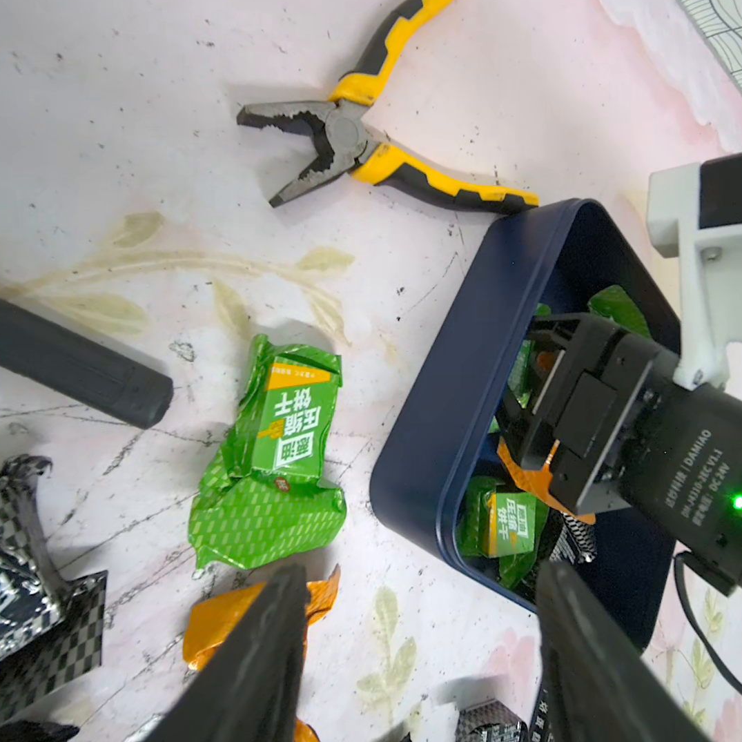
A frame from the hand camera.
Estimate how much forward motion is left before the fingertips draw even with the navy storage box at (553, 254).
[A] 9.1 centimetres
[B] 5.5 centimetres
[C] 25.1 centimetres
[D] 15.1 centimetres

D

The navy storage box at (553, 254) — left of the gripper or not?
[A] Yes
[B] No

B

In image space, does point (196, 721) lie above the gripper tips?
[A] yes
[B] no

B

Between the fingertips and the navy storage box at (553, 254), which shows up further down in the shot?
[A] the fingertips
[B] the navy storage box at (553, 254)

A

